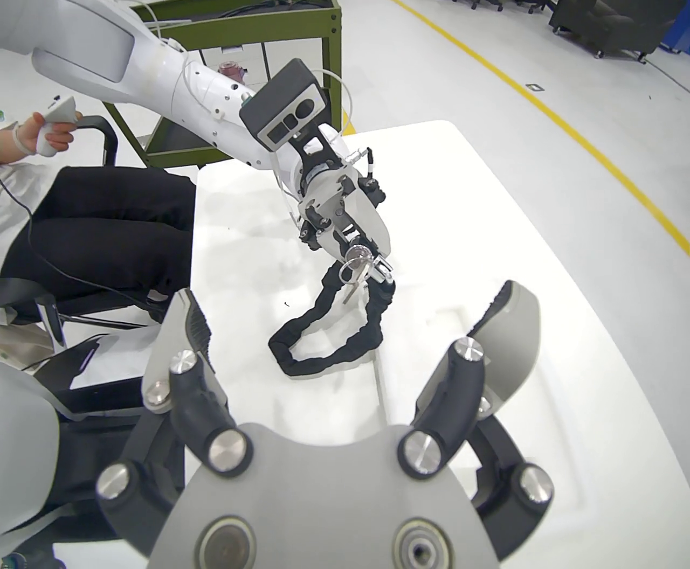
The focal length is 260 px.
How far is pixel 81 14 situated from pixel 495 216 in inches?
24.77

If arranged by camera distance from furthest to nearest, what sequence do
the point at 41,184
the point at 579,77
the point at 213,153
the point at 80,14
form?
the point at 579,77 > the point at 213,153 > the point at 41,184 > the point at 80,14

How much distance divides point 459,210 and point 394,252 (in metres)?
0.16

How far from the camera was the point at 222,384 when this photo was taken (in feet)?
1.16

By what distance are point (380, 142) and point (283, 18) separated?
1.302ft

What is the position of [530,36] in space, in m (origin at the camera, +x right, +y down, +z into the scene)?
(2.226, -2.656, 2.521)

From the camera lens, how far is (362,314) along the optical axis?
0.39 metres

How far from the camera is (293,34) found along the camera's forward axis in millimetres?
627

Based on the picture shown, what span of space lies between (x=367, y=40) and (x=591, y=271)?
306.2 centimetres

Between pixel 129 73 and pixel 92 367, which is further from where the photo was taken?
pixel 92 367

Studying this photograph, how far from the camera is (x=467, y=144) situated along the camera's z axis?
558 millimetres

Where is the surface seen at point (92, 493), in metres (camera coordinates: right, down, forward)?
(-0.491, 0.451, 0.495)

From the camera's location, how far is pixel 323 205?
9.72 inches

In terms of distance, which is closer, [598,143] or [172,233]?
[172,233]

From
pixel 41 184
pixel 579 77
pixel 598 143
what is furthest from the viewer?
pixel 579 77

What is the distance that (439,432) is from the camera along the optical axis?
6.1 centimetres

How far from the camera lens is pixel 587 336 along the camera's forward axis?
34.3 centimetres

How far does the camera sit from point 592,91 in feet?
6.15

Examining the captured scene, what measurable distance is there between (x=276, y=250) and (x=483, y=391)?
416mm

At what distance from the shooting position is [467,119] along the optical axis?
1726 millimetres

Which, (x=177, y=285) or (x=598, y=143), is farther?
(x=598, y=143)

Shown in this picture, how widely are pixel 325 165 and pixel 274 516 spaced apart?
11.71 inches

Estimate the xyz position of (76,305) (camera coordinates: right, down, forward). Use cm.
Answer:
(-58.6, 6.7, 58.1)
